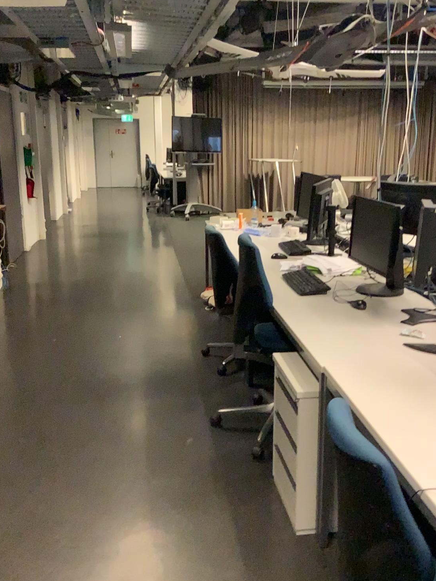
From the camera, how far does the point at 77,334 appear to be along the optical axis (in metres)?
4.95

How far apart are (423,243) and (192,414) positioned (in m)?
1.57

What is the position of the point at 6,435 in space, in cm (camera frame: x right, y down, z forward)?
(-110, 76, 330)

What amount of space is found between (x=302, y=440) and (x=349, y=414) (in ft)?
2.60

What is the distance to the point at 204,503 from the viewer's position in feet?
8.87

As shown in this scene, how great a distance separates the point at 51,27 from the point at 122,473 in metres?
2.32

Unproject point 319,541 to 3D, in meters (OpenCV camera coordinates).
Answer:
(0.40, 0.98, 2.46)

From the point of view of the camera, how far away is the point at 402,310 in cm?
292

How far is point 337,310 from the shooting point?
2.94 meters

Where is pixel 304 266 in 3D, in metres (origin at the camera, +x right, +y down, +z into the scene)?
(0.54, -0.15, 3.91)

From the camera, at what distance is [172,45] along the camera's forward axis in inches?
152

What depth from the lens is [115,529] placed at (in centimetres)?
252

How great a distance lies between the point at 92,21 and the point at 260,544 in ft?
9.18

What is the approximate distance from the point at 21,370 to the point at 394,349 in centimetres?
270

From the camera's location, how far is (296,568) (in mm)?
2306

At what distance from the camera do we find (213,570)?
2.29 meters

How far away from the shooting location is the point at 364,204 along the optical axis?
3255mm
